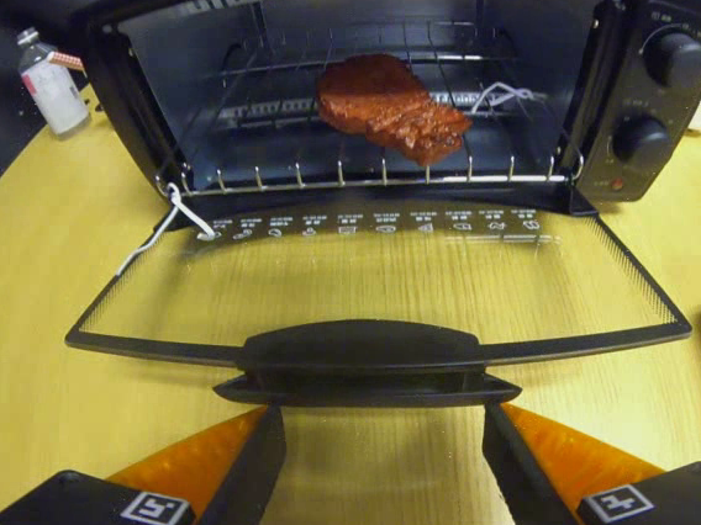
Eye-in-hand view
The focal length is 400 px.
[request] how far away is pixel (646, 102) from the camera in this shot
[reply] It's roughly 0.154 meters from the lens.
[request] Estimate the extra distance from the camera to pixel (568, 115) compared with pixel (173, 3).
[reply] Pixel (568, 115) sits 0.058 meters further back.
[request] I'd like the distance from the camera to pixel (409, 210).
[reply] Roughly 0.261 meters from the viewpoint.
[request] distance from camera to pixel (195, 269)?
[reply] Pixel (195, 269) sits about 0.259 meters away.
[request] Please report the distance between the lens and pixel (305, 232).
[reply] Depth: 0.264 meters.
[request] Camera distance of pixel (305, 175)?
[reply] Maybe 0.255 meters.
